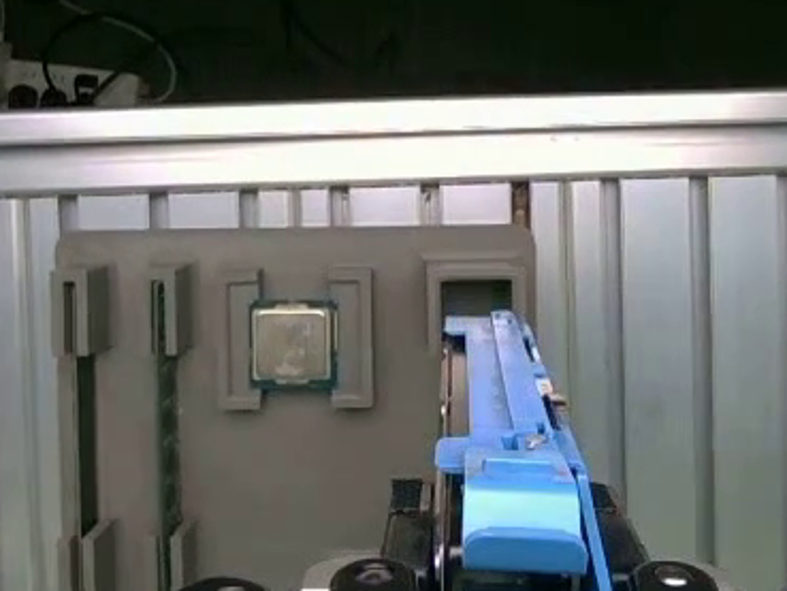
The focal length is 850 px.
I'm curious how wide the processor chip is. I need it in m. Number only.
=> 0.034
Please tell me the depth of the processor chip as seen from the camera. I need it in m. Number only.
=> 0.349
